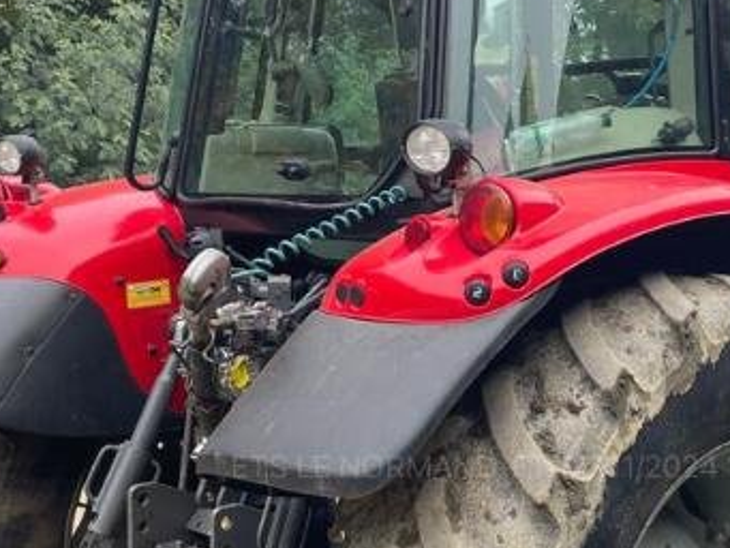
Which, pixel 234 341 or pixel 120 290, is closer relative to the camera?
pixel 234 341

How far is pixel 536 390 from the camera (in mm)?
2154

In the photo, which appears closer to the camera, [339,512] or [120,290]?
[339,512]

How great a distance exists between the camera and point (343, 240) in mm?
2858

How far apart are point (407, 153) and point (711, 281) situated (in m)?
0.68

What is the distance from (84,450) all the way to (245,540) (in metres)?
1.00

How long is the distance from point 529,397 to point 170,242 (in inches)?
51.2

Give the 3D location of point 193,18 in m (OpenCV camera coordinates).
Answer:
(-0.42, -0.64, 3.30)

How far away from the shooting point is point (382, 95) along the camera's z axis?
2.84 m

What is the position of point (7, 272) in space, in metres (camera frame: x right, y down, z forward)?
(-0.81, 0.00, 3.05)

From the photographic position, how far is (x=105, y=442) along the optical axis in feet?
10.5

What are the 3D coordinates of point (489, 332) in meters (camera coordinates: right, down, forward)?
(0.20, 0.09, 2.04)

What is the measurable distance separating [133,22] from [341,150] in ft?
32.6

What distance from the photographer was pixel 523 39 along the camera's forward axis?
2687 millimetres

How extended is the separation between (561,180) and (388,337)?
1.88ft

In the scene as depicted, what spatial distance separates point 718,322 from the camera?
7.52 ft

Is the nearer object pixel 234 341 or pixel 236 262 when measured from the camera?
pixel 234 341

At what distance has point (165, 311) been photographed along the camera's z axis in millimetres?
3128

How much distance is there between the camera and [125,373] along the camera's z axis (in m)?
3.02

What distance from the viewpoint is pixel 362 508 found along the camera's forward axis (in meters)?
2.21

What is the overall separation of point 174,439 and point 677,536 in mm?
1220
